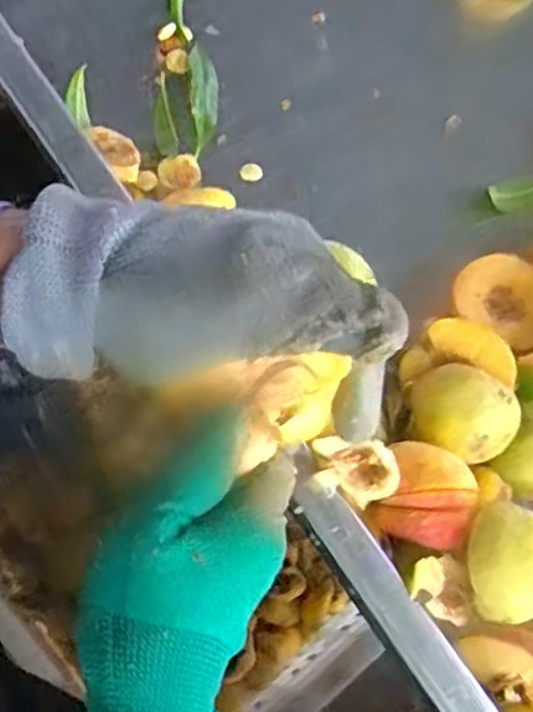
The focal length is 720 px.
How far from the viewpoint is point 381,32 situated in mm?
509

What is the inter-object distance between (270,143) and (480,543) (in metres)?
0.27

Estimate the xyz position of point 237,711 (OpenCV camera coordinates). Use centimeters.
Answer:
(-2.3, 27.4, 52.7)

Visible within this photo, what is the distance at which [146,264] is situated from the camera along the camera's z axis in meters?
0.24

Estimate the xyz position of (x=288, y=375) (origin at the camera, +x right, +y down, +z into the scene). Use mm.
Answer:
(6, 9, 272)

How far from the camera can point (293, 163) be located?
466 millimetres

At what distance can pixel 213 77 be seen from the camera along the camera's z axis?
47.6 centimetres

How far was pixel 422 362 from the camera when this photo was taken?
404mm

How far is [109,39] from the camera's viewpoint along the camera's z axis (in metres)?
0.47

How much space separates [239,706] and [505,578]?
292 mm

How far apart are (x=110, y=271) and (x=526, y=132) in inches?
13.86

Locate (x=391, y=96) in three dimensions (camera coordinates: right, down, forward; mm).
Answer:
(73, -159, 495)

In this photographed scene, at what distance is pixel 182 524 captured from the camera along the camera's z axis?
24.0 centimetres

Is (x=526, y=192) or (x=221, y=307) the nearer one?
(x=221, y=307)

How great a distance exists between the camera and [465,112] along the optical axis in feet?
1.63

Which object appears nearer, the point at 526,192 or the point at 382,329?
the point at 382,329

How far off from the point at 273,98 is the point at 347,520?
0.909 feet

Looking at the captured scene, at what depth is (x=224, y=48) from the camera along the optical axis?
485mm

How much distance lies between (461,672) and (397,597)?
0.138 feet

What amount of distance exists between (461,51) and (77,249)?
1.229 feet

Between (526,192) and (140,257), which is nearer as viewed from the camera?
(140,257)
